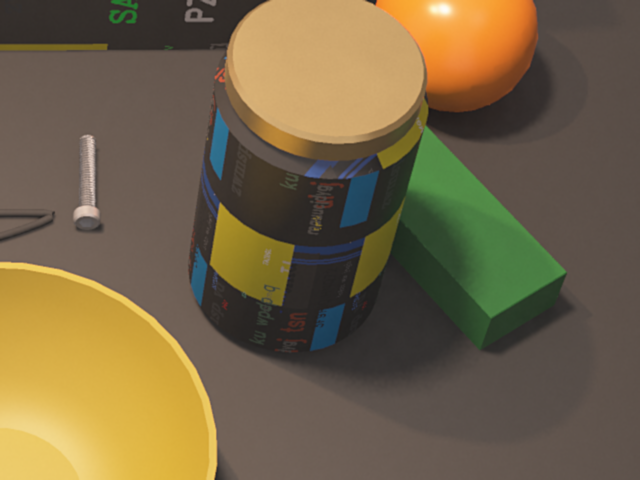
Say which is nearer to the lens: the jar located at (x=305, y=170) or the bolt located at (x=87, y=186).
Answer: jar
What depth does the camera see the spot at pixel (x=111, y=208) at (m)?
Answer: 0.954
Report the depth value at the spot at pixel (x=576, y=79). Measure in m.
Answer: 1.045
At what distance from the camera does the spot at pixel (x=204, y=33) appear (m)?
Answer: 1.011
